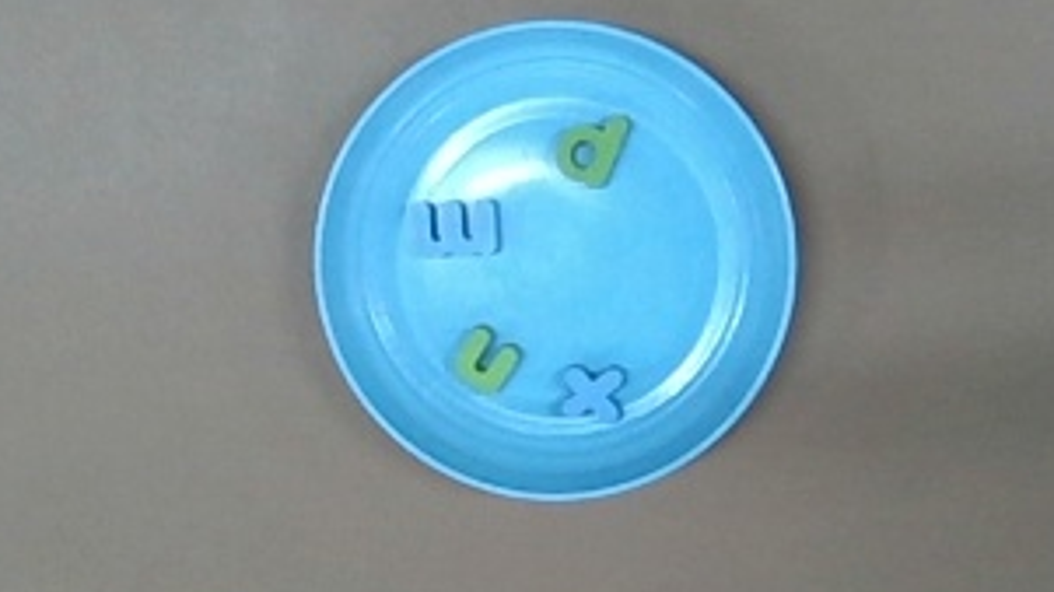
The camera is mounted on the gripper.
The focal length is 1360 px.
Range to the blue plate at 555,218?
Roughly 22.9 in.
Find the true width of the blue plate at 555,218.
7.9 in wide.
